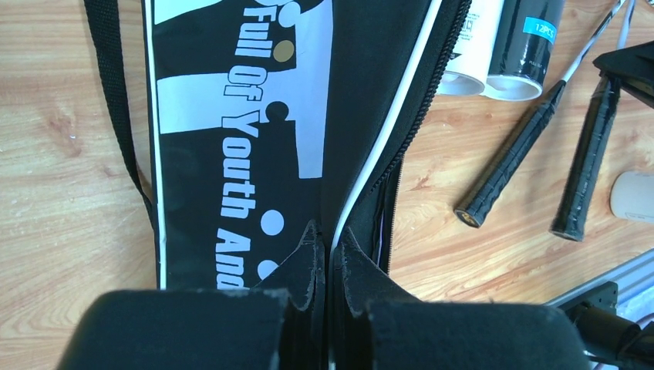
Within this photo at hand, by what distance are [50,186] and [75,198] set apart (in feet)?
0.046

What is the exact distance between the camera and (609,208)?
1.618ft

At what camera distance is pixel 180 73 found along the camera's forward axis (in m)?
0.200

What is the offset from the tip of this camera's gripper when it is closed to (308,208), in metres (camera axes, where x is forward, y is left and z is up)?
(0.023, 0.011, 0.007)

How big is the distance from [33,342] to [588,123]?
1.642ft

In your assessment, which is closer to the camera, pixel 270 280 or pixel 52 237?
pixel 270 280

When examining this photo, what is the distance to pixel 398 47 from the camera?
117 millimetres

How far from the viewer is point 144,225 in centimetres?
22.7

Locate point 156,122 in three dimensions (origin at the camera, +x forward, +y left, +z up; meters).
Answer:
(0.201, 0.107, 0.040)

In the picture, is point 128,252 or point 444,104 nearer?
point 128,252

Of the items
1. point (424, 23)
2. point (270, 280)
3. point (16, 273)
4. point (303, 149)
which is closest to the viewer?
point (270, 280)

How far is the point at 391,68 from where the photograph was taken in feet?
0.387

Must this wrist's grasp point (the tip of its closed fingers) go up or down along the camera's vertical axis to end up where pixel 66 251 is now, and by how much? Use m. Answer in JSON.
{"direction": "down", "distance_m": 0.023}

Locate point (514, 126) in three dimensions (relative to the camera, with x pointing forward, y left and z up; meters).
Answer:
(0.376, -0.206, 0.070)

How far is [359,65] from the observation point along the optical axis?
0.413 feet

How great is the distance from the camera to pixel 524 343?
31 mm

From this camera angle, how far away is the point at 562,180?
43.0 centimetres

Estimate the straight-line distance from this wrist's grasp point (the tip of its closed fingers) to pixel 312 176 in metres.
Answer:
0.033

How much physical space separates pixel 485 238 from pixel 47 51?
1.355 feet

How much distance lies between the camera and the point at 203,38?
19.8cm

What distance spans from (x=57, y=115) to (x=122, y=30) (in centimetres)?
6.5

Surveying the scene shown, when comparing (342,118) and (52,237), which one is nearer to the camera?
(342,118)

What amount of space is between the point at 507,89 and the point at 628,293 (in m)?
0.491

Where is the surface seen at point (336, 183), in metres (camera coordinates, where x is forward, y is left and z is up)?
(0.124, -0.001, 0.002)

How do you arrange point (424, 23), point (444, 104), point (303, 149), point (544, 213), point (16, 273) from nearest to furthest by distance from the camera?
1. point (424, 23)
2. point (303, 149)
3. point (16, 273)
4. point (444, 104)
5. point (544, 213)

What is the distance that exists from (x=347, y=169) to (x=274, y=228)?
0.250ft

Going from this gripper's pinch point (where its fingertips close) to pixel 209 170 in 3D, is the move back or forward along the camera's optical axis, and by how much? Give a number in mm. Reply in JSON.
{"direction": "forward", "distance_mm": 47}
